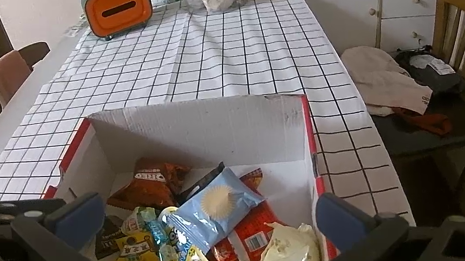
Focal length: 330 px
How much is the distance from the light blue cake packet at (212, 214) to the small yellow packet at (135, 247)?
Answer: About 3.6 inches.
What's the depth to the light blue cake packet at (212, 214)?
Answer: About 11.9 inches.
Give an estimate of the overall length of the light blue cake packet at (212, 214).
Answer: About 3.0 inches.
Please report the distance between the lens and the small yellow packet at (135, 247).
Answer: About 12.5 inches.
